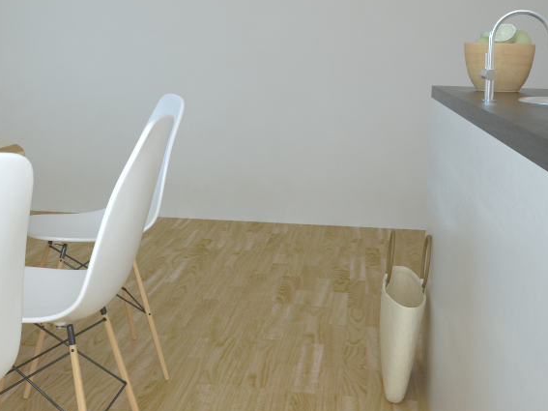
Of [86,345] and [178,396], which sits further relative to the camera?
[86,345]

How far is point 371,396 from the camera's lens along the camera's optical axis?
2.71 meters

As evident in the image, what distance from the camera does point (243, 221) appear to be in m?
5.30

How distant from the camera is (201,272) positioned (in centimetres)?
410

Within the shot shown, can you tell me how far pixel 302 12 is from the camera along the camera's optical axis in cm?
506

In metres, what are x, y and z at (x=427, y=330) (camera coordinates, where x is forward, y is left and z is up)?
(2.78, -0.49, -0.39)

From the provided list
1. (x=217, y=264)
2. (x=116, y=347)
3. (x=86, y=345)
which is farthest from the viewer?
(x=217, y=264)

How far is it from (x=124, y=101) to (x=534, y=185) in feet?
14.3

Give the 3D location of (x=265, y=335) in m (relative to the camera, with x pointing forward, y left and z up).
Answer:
(3.24, 0.03, -0.48)

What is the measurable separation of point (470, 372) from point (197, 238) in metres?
3.17

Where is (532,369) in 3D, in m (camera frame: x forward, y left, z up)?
(1.15, -0.34, -0.21)

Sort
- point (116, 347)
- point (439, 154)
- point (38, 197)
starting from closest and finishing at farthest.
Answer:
point (116, 347)
point (439, 154)
point (38, 197)

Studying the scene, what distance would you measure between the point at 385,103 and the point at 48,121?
6.90 ft

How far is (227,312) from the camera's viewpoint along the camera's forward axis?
11.5ft

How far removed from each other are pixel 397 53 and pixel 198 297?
2.15 meters

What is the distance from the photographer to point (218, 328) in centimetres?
330

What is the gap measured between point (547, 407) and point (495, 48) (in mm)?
1566

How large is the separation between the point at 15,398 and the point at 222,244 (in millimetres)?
2176

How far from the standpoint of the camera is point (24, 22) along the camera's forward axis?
5.25 metres

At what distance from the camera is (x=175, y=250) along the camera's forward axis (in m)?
4.50

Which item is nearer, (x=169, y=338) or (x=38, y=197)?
(x=169, y=338)

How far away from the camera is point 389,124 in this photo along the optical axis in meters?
5.13
